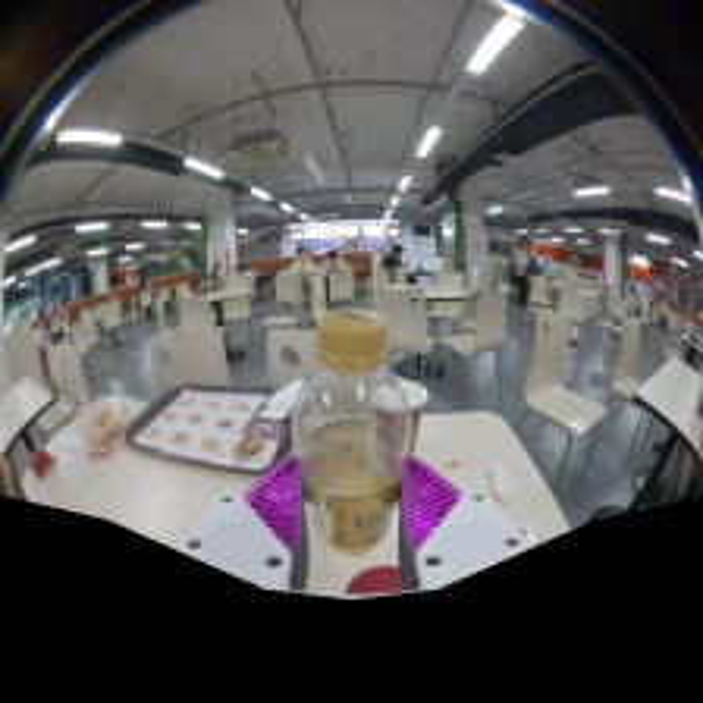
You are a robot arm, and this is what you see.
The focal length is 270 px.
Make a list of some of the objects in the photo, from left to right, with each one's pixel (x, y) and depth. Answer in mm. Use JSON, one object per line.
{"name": "white chair", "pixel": [193, 312], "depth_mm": 2226}
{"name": "white chair", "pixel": [199, 359], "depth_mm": 834}
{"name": "white chair", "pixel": [233, 309], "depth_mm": 3281}
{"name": "white crumpled napkin", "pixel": [284, 400], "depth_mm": 582}
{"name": "white chair", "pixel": [287, 293], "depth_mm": 3823}
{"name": "white chair", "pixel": [290, 353], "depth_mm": 815}
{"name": "white chair", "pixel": [340, 284], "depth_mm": 4045}
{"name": "white chair", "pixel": [403, 305], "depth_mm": 1657}
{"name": "paper cup", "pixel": [415, 393], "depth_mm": 412}
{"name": "white chair", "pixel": [488, 334], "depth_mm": 1692}
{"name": "white chair", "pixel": [575, 415], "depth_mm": 901}

